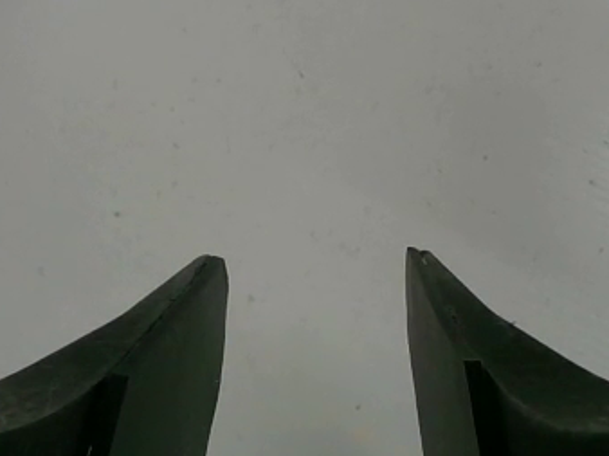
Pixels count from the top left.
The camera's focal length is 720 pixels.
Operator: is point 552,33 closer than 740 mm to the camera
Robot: Yes
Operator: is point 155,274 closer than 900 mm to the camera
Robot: Yes
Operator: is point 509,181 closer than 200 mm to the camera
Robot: No
